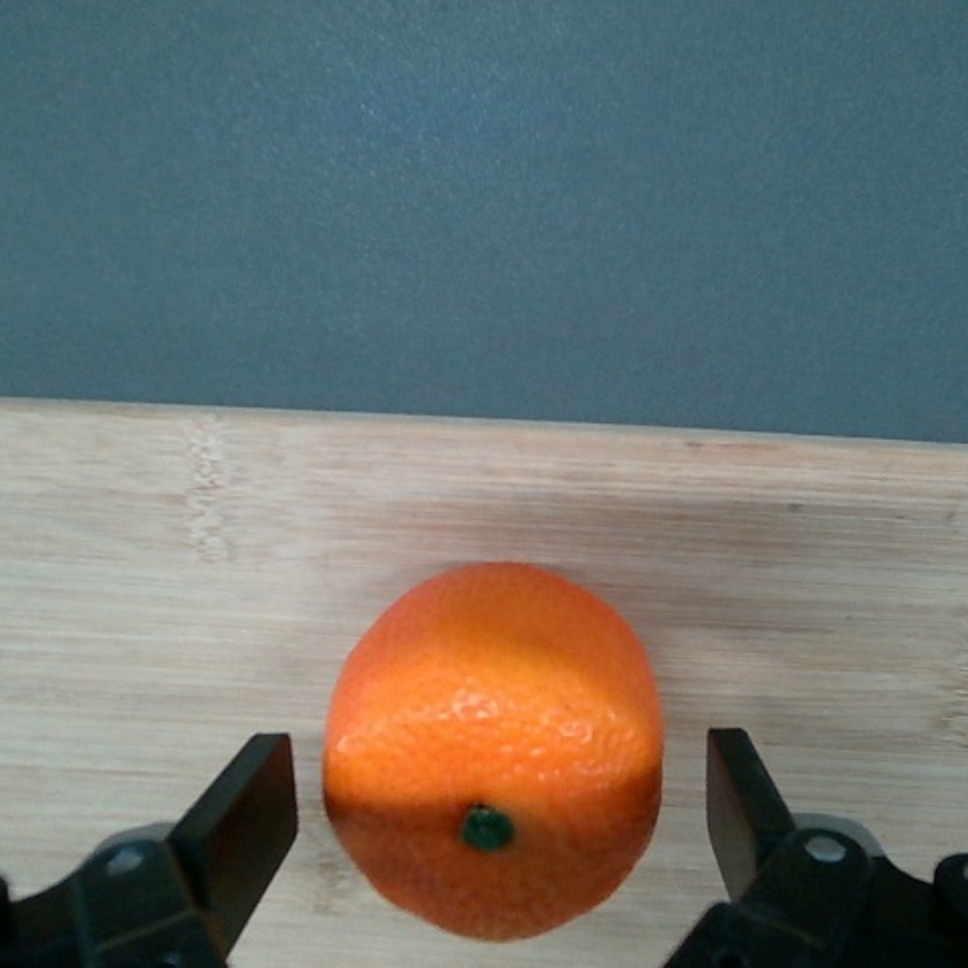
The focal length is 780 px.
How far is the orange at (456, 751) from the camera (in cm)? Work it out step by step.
Physical span: about 6.1 cm
Opposite edges: (325, 751), (662, 751)
Apparent span = 662 - 325 = 337 px
Depth = focal length * physical span / apparent span = 780 * 6.1 / 337 = 14.1 cm
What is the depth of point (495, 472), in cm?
17.7
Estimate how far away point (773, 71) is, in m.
0.17
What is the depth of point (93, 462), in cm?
17.9
